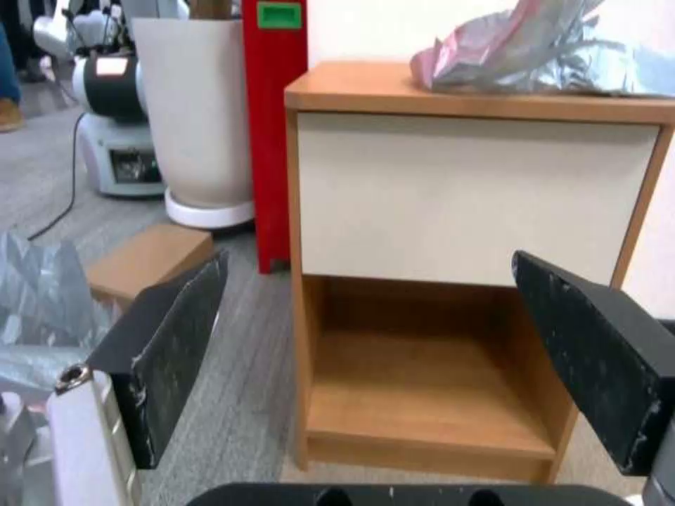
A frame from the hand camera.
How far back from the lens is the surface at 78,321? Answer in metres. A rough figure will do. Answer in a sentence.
From the viewpoint of this photo, the surface at 78,321 is 0.63 metres away.
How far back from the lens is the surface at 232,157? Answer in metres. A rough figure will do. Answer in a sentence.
From the viewpoint of this photo, the surface at 232,157 is 0.98 metres away.
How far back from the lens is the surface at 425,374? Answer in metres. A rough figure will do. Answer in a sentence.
From the viewpoint of this photo, the surface at 425,374 is 0.60 metres away.
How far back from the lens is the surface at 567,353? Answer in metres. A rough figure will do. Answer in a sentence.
From the viewpoint of this photo, the surface at 567,353 is 0.09 metres away.
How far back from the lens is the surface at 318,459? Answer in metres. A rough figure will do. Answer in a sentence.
From the viewpoint of this photo, the surface at 318,459 is 0.55 metres away.
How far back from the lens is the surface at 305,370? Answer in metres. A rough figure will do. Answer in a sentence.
From the viewpoint of this photo, the surface at 305,370 is 0.49 metres away.
